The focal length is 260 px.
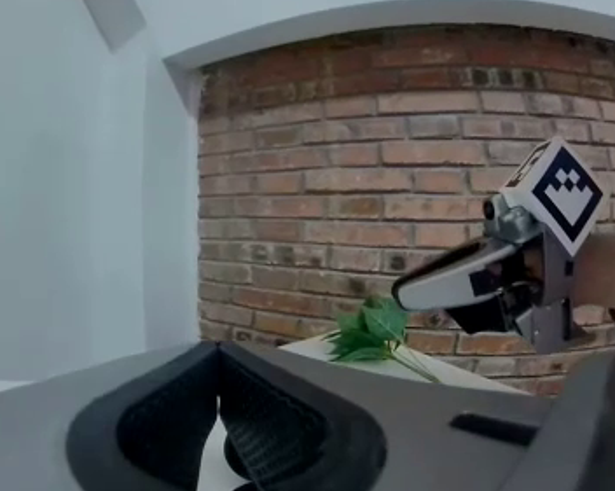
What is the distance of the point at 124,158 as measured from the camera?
0.484 meters

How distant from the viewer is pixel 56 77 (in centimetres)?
33.0

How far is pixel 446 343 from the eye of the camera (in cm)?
61.2

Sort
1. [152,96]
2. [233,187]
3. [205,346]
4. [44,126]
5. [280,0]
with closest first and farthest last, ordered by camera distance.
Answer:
1. [205,346]
2. [44,126]
3. [280,0]
4. [152,96]
5. [233,187]

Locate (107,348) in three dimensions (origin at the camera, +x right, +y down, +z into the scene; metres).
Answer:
(-0.492, 0.292, 0.534)

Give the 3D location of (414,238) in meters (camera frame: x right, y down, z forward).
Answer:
(0.237, -0.012, 0.603)

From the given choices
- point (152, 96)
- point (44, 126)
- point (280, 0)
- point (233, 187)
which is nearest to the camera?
point (44, 126)

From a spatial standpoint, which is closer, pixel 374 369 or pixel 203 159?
pixel 374 369

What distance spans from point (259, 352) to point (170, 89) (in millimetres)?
708

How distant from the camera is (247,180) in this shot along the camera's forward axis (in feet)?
2.146

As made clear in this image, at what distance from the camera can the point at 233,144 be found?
2.132 feet

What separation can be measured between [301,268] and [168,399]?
585mm

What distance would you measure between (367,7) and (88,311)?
93.9 centimetres

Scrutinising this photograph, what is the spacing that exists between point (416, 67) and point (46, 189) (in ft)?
2.910

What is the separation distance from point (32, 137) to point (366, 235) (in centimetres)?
76.2

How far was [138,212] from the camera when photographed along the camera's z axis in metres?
0.496

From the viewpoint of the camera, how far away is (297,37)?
52.6 cm

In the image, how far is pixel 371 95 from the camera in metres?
0.584

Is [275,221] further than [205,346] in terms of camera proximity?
Yes

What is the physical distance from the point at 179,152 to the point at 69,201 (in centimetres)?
31.0

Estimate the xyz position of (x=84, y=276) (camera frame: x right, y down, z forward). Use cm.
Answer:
(-51.2, 9.2, 47.4)

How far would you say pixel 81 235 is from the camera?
0.457 metres

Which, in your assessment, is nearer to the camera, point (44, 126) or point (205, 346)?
point (205, 346)
